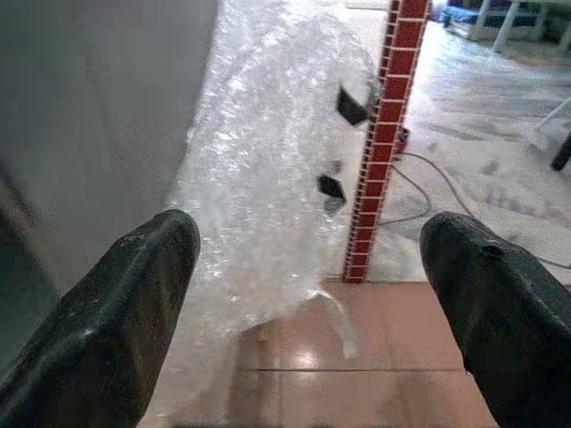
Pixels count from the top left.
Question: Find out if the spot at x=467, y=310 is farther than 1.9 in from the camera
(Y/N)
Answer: Y

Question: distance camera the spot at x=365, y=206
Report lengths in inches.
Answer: Around 34.8 in

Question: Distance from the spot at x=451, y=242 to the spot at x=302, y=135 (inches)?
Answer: Around 6.1 in

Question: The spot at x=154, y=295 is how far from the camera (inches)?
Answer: Around 2.8 in

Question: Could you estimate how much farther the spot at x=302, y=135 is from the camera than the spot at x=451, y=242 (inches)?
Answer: Around 5.5 in

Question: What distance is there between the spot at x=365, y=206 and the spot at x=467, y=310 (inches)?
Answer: Around 32.4 in

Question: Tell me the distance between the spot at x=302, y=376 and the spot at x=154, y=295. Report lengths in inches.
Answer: Around 33.9 in

